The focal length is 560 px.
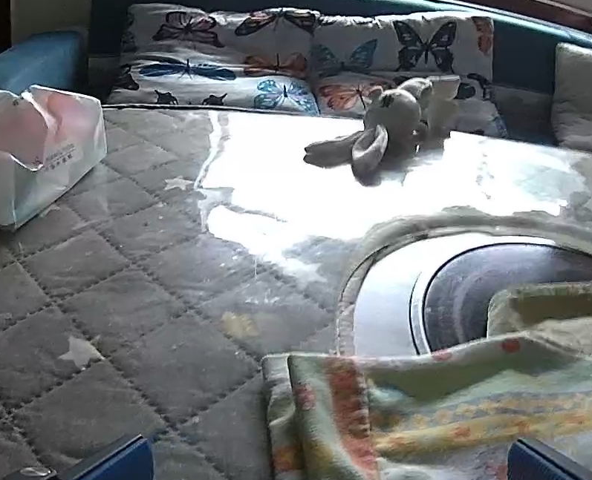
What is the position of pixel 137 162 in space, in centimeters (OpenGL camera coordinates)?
(-12.8, 6.5, -43.5)

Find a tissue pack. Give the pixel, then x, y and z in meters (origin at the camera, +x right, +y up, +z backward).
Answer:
[17, 156], at (-0.184, 0.059, -0.331)

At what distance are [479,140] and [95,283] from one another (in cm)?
43.6

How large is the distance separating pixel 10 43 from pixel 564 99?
2014 mm

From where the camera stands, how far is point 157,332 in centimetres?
26.0

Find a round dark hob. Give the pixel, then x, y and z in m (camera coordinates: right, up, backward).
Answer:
(477, 290), at (0.110, -0.029, -0.322)

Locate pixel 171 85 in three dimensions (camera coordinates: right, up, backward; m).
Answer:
(-0.347, 0.434, -1.471)

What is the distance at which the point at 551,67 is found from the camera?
5.731 feet

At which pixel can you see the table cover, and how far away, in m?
(32, 320), 0.259 m

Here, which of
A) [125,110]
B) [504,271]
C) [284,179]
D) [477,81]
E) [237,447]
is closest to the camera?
[237,447]

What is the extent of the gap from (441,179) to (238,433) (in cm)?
31.3

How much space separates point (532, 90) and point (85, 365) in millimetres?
1891

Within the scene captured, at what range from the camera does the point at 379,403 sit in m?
0.21

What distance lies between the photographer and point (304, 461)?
189mm

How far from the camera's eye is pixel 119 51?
1628mm

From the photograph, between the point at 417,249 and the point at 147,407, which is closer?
the point at 147,407

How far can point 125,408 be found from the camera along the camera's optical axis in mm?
218

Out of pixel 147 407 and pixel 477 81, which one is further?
pixel 477 81

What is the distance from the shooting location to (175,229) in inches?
13.65

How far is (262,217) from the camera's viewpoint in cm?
36.8

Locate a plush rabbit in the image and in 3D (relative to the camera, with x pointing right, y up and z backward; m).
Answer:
[388,127], at (0.084, 0.105, -0.497)
